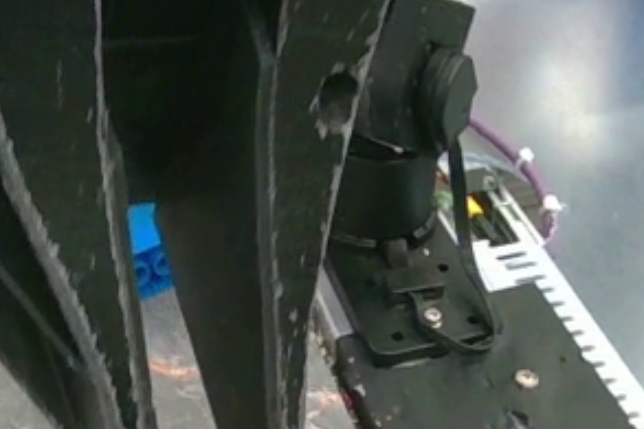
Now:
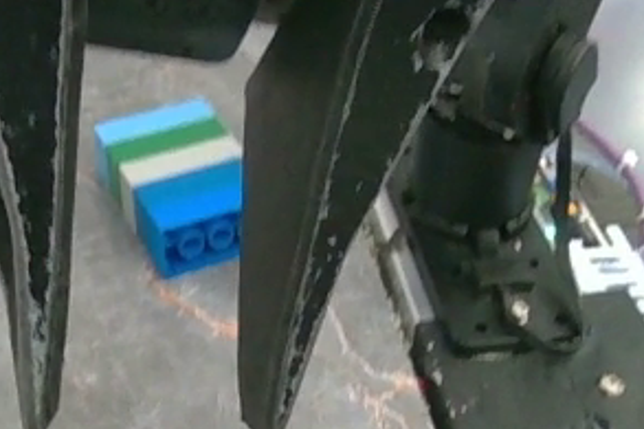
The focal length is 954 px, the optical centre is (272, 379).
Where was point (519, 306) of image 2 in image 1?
[432, 312]
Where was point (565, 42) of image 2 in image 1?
[440, 58]
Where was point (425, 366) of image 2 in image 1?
[348, 380]
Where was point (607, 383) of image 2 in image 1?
[522, 377]
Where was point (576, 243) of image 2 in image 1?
[482, 243]
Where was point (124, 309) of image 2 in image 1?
hidden
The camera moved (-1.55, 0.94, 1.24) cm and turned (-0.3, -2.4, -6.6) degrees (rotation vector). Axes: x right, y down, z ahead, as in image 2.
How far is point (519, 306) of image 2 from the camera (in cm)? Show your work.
In image 1: (432, 312)
Lens distortion: small
With the camera's turn undone = (432, 312) rotated by (0.3, 2.4, 6.6) degrees = (480, 328)
Shift in x = 480 - 519 = -39 px
Pixels from centre = 480 - 272 = 208 px
Depth = (focal length · move right - pixels from centre · move ahead) / shift = (954 · (-1.55) - 208 · 1.24) / (-39) = (-1478.7 - 257.92) / (-39) = -1736.62 / (-39) = 44.5 cm
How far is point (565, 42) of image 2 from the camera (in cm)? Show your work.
In image 1: (440, 58)
Lens distortion: small
With the camera's turn undone = (440, 58) rotated by (0.3, 2.4, 6.6) degrees = (518, 73)
Shift in x = 518 - 565 = -47 px
Pixels from centre = 518 - 272 = 246 px
Depth = (focal length · move right - pixels from centre · move ahead) / shift = (954 · (-1.55) - 246 · 1.24) / (-47) = (-1478.7 - 305.04) / (-47) = -1783.74 / (-47) = 38.0 cm
